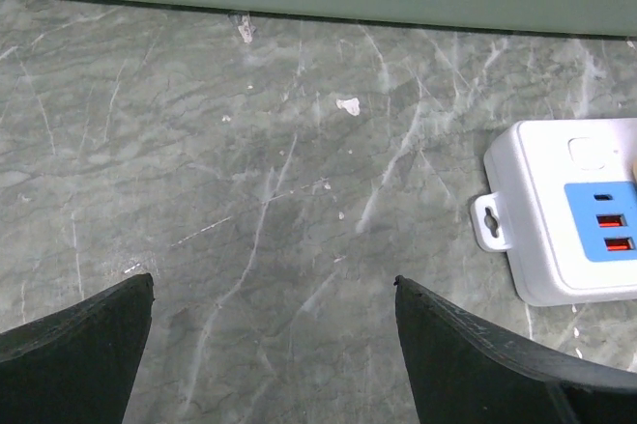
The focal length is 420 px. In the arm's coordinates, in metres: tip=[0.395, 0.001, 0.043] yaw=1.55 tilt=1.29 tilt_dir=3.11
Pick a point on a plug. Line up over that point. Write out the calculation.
Plug: pixel (617, 236)
Going straight down, the gripper lands at: (271, 303)
Error right in the picture: about 0.137 m
Error up in the picture: about 0.023 m
Picture right, in the arm's axes = (cos(yaw), sin(yaw)) = (cos(1.55), sin(1.55)) = (0.021, 1.000)
Picture up, in the arm's axes = (-sin(yaw), cos(yaw)) = (-1.000, 0.021)
Move = error right * picture right + error up * picture up = 0.137 * (0.021, 1.000) + 0.023 * (-1.000, 0.021) = (-0.020, 0.137) m
New position = tip + move = (0.395, 0.001) + (-0.020, 0.137) = (0.375, 0.138) m
Length of the move = sqrt((-0.020)^2 + 0.137^2) = 0.138 m
Lined up before the move (within 0.02 m)? 0.138 >= 0.02, so no
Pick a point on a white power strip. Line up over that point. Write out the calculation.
White power strip: pixel (585, 260)
Going straight down, the gripper lands at: (271, 303)
Error right in the picture: about 0.121 m
Error up in the picture: about 0.013 m
Picture right, in the arm's axes = (cos(yaw), sin(yaw)) = (cos(1.55), sin(1.55)) = (0.021, 1.000)
Picture up, in the arm's axes = (-sin(yaw), cos(yaw)) = (-1.000, 0.021)
Move = error right * picture right + error up * picture up = 0.121 * (0.021, 1.000) + 0.013 * (-1.000, 0.021) = (-0.010, 0.121) m
New position = tip + move = (0.395, 0.001) + (-0.010, 0.121) = (0.385, 0.122) m
Length of the move = sqrt((-0.010)^2 + 0.121^2) = 0.121 m
Lined up before the move (within 0.02 m)? 0.121 >= 0.02, so no
